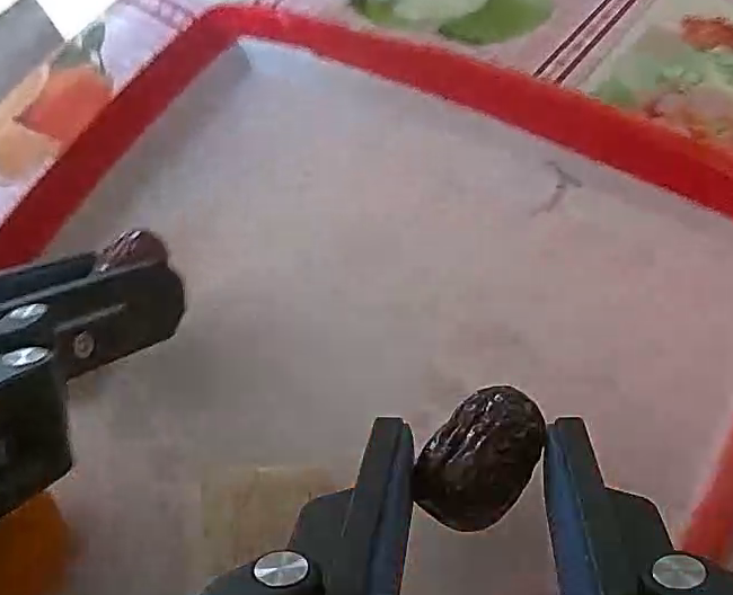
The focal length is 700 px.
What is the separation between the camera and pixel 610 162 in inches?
6.35

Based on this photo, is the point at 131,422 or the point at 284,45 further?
the point at 284,45

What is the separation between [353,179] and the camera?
0.20 metres

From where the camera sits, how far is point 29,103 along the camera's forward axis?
0.857 ft

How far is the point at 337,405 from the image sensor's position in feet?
0.54

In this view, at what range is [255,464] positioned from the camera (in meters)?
0.16

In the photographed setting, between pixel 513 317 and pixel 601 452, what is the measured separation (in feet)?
0.13

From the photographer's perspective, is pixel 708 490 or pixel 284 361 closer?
pixel 708 490

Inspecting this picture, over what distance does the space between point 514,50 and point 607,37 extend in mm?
31

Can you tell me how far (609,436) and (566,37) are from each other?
0.14 m

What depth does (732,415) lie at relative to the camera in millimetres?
134

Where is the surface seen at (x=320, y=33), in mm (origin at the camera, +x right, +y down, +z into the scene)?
(-15, -79, 198)

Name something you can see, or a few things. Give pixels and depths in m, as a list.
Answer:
- tray (513, 196): 0.180 m

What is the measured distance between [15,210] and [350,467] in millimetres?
129

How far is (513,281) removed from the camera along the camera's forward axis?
0.17m

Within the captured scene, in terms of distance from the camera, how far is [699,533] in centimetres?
10.7

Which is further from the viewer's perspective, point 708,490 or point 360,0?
point 360,0

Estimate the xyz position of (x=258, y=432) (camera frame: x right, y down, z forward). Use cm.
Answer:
(-2.7, 3.3, 16.6)
